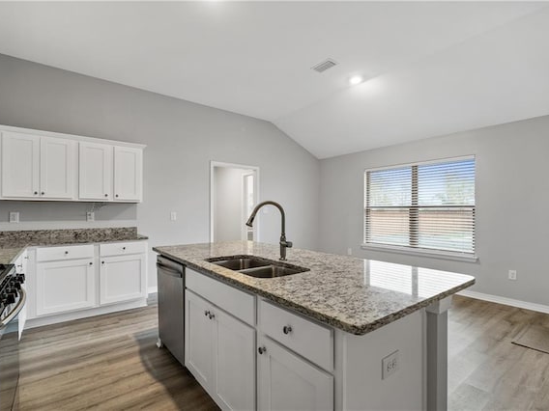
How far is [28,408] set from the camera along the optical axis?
1.72 metres

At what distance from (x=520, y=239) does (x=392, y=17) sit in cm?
324

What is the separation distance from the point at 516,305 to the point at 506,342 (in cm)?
146

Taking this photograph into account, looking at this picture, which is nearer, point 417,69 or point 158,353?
point 158,353

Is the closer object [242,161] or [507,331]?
[507,331]

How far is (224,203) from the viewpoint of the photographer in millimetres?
7332

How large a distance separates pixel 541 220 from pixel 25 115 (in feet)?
21.0

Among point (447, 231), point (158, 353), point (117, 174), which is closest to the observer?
point (158, 353)

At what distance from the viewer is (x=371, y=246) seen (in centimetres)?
563

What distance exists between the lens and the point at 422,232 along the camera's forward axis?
4.93 metres

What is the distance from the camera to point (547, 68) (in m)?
3.17

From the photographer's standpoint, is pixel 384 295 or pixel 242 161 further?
pixel 242 161

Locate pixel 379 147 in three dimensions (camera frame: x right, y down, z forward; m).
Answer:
(1.94, -1.09, 5.44)

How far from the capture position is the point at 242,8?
8.30 feet

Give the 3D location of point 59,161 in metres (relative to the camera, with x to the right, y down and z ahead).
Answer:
(-2.45, -0.50, 3.19)

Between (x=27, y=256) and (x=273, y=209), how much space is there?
3.94 meters

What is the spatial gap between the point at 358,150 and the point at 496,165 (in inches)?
88.1

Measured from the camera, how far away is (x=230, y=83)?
158 inches

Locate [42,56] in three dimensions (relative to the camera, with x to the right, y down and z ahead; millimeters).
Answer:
(-2688, -1726, 3238)

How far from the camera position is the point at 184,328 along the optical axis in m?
2.09

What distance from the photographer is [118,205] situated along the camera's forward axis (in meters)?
3.86

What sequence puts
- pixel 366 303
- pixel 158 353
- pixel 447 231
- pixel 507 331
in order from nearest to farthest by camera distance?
pixel 366 303
pixel 158 353
pixel 507 331
pixel 447 231

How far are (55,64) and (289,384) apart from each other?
428cm
